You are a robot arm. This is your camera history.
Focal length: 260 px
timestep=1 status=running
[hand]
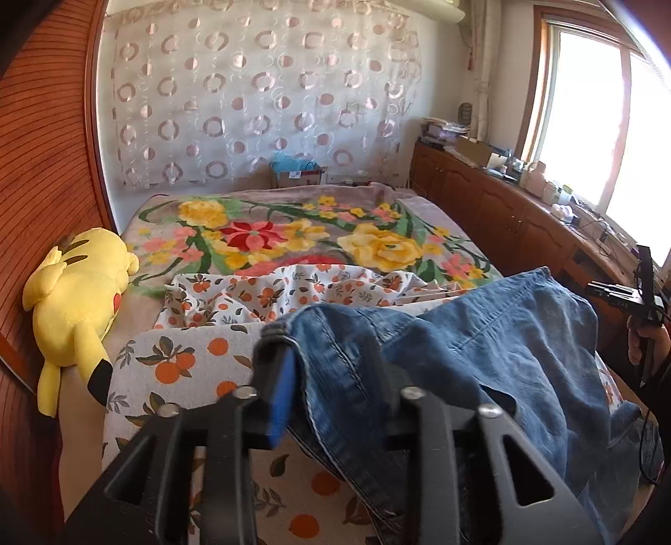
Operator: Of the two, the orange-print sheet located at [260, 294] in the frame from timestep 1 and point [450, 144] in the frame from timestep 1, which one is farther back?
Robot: point [450, 144] in the frame from timestep 1
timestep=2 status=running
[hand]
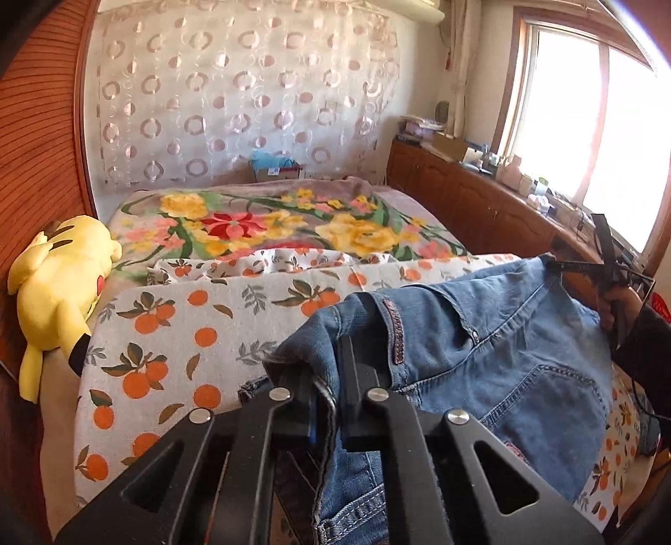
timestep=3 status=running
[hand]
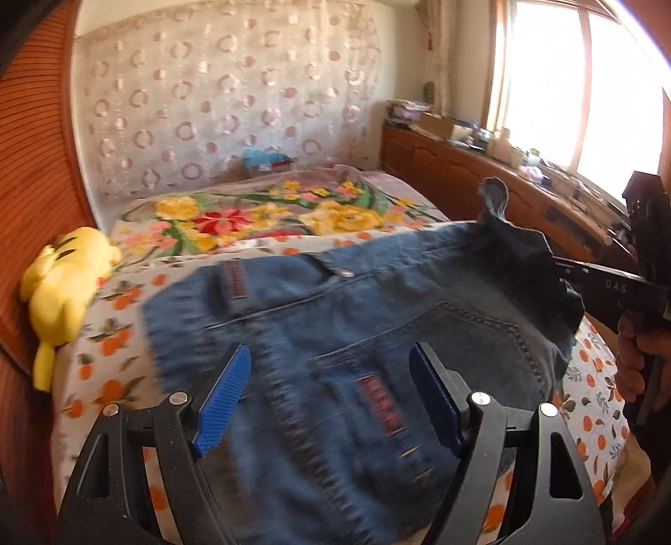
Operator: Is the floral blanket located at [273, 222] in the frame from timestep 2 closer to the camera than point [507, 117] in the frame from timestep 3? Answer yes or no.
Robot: yes
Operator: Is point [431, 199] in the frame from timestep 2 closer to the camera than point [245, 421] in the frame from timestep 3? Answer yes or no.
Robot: no
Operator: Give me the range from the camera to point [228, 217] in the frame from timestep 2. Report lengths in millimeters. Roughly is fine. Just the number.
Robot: 852
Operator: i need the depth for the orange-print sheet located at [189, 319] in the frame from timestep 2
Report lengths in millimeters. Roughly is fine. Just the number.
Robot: 201
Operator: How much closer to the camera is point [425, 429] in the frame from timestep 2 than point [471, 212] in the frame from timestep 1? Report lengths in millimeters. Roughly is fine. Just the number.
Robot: 1400
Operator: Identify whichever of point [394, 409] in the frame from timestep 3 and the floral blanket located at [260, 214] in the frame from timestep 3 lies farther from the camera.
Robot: floral blanket located at [260, 214] in the frame from timestep 3
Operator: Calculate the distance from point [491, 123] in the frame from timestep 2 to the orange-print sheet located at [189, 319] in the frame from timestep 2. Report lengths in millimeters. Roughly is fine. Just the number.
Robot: 2143
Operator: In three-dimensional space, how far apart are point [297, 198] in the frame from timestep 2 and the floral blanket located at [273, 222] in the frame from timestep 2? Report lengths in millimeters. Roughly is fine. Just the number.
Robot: 237
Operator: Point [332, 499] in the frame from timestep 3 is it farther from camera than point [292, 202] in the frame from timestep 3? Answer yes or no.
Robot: no
